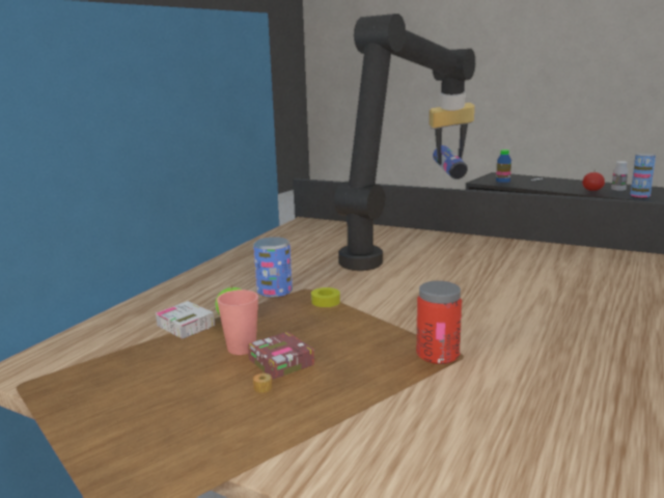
| the can @ 273,267 to the gear @ 263,383 straight line (millimetres) | 358 |
| the jar @ 439,322 observed depth (millimetres) | 907 |
| the box @ 185,320 to the jar @ 439,322 straight line (millimetres) | 445 |
| the can @ 273,267 depth beyond the gear @ 263,383 (millimetres) | 321 |
| viewer distance to the box @ 185,320 (millimetres) | 1044 |
| distance camera to the surface at 239,295 (millimetres) | 1000 |
| depth reading for the surface at 313,429 (millimetres) | 777 |
| distance the surface at 322,267 to the surface at 239,295 (millimetres) | 402 |
